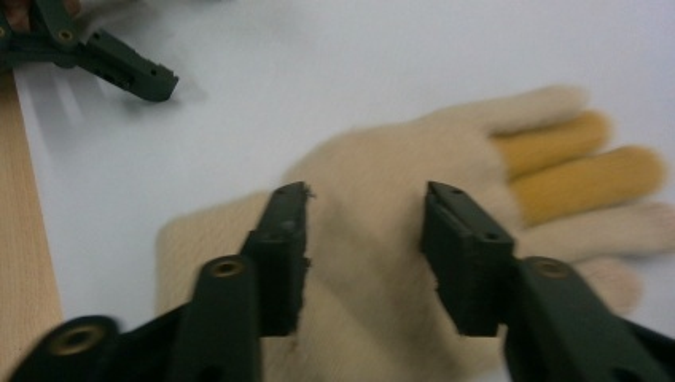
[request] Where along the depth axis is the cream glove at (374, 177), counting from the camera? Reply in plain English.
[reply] The range from the camera to the cream glove at (374, 177) is 5.0 in.
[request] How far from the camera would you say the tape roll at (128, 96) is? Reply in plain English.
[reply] I can't find the tape roll in this picture.
